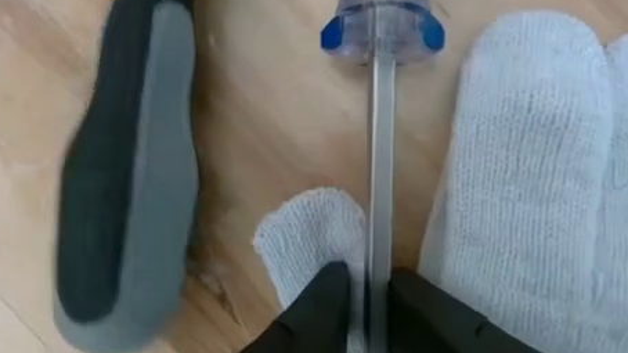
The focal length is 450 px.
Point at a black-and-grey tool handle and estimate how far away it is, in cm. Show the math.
Position in the image: (132, 165)
Endpoints: (69, 149), (195, 160)
Size in pixels = √((195 - 69)² + (160 - 149)²) = 126 px
Actual size ≈ 2.5 cm
Distance from the camera = focal length · actual size / size in pixels = 450 · 2.5 / 126 = 8.9 cm
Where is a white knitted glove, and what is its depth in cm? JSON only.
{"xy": [596, 194], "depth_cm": 8.4}
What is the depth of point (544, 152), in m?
0.09
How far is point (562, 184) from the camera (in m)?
0.09
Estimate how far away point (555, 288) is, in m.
0.09
